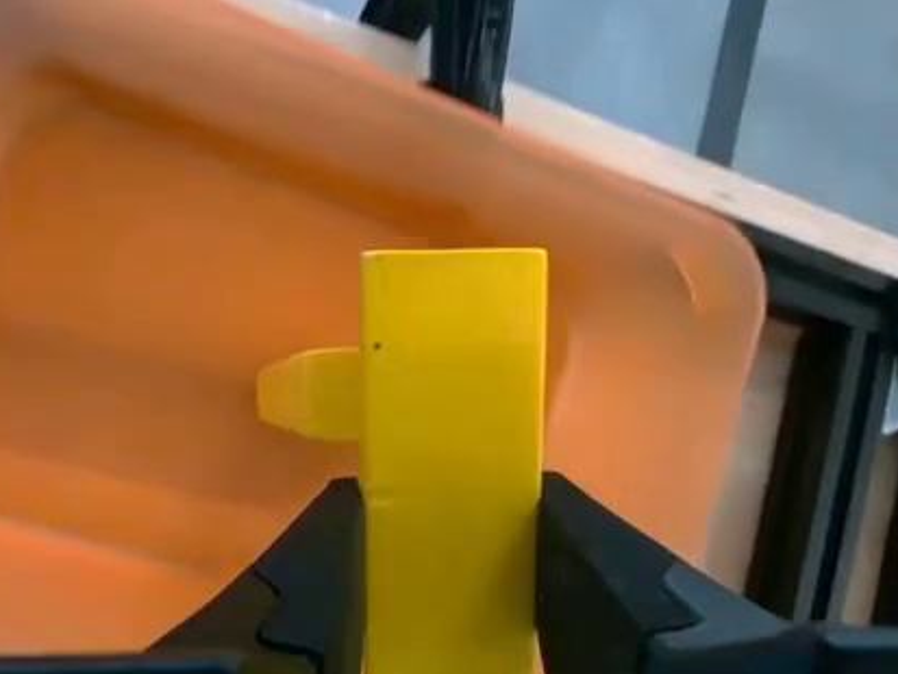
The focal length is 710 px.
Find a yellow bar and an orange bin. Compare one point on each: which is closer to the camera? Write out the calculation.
Yellow bar: pixel (453, 353), depth ≈ 9.4 cm
Orange bin: pixel (94, 177), depth ≈ 18.7 cm
Compare the depths: 9.4 < 18.7
Answer: yellow bar
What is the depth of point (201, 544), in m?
0.20
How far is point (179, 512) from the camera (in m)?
0.20
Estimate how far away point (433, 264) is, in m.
0.09
